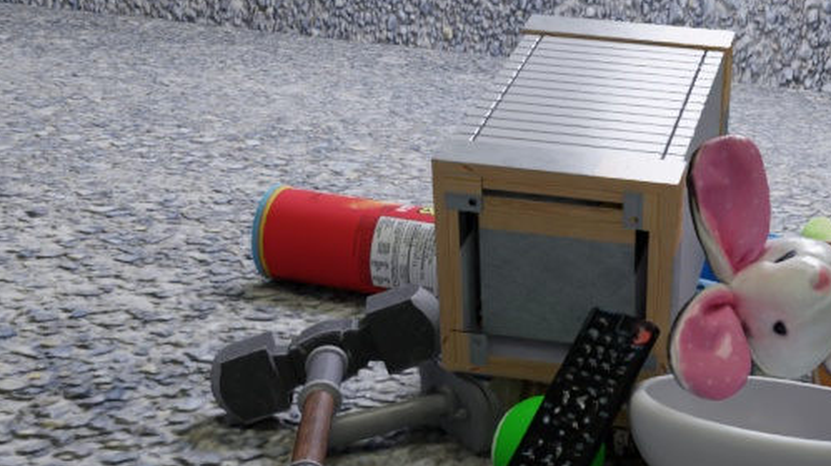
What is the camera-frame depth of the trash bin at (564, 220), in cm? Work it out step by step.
Edge pixels: (547, 15), (547, 381)
True size across the view ≈ 23.9 cm
Apparent size = 381 − 15 = 366 px
Focal length ≈ 1530 px
Depth = focal length × true size ÷ apparent size = 1530 × 23.9 ÷ 366 = 99.9 cm
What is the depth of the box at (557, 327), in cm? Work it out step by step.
Edge pixels: (441, 306), (683, 306)
True size across the view ≈ 17.6 cm
Apparent size = 683 − 441 = 242 px
Depth = focal length × true size ÷ apparent size = 1530 × 17.6 ÷ 242 = 111.3 cm
